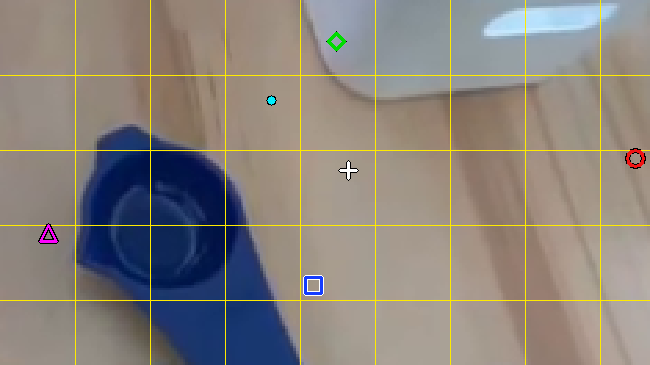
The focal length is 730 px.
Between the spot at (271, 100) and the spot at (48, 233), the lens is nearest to the spot at (48, 233).
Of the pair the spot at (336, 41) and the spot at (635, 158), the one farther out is the spot at (635, 158).
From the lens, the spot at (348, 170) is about 30.5 cm away.
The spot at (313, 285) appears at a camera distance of 27.8 cm.
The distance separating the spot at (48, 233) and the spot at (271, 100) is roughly 10.7 cm.
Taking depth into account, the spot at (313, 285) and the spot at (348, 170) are 5.4 cm apart.
